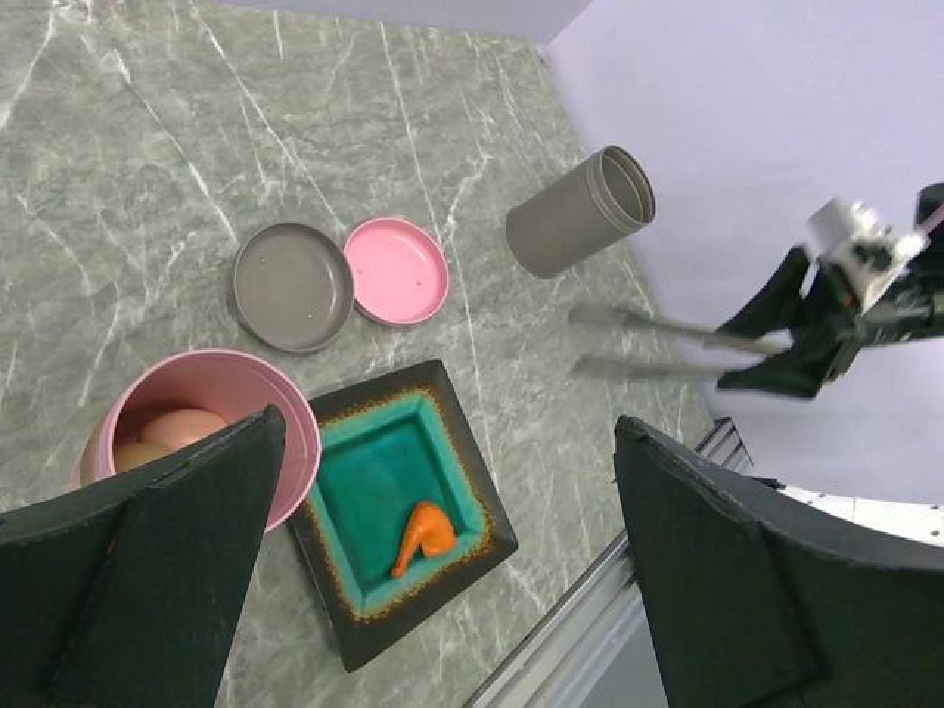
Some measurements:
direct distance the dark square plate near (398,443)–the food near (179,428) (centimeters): 20.9
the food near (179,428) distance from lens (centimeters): 37.1
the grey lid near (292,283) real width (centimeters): 10.6
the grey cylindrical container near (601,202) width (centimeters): 9.5
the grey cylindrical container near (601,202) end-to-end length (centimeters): 18.4
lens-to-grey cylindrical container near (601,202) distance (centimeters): 63.4
